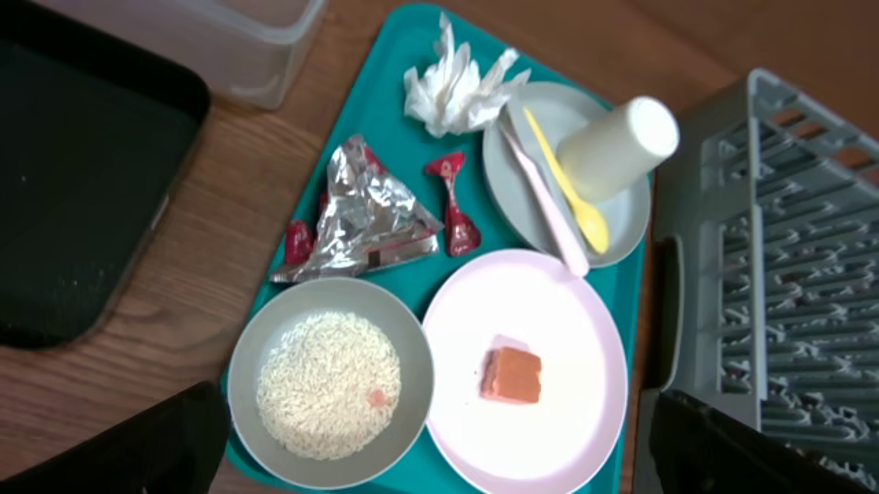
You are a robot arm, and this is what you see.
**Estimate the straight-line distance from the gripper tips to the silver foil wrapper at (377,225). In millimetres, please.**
234 mm.

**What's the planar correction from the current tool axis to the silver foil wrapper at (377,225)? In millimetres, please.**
Left 45 mm, down 54 mm.

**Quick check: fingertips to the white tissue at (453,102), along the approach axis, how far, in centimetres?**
30.4 cm.

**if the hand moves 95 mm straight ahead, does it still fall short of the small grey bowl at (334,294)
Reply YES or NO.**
YES.

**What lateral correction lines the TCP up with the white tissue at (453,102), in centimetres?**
Right 1.1 cm.

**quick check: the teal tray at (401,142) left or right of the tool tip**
Left.

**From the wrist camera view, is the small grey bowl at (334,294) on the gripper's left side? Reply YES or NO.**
YES.

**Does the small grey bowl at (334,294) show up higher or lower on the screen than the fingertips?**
Higher.

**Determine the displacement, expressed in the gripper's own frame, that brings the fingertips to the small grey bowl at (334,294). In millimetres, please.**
Left 70 mm, down 86 mm, forward 183 mm.

